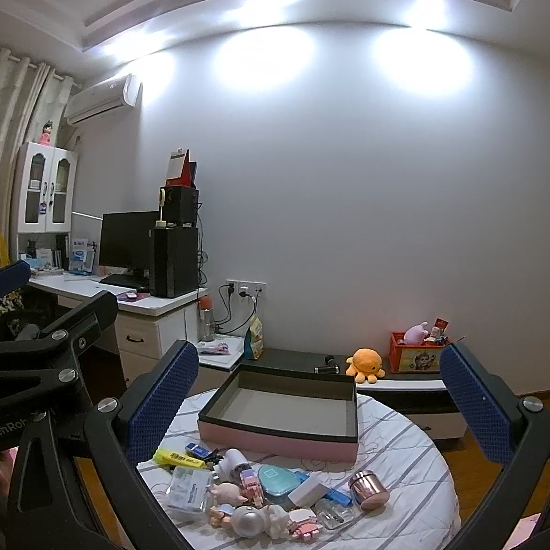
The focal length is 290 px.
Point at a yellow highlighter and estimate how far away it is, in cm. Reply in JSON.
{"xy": [177, 457], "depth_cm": 33.7}
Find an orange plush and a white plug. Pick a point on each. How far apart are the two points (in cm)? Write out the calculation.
Orange plush: at (364, 363), depth ≈ 130.9 cm
White plug: at (230, 459), depth ≈ 34.3 cm
Difference across the image ≈ 40.3 cm
Depth difference = 130.9 - 34.3 = 96.6 cm
Total distance = √(difference across the image² + depth difference²) = √(40.3² + 96.6²) = 104.7 cm
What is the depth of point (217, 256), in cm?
165.1
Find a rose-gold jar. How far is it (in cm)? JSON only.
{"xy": [368, 489], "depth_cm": 29.8}
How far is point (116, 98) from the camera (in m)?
1.518
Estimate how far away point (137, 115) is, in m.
1.663
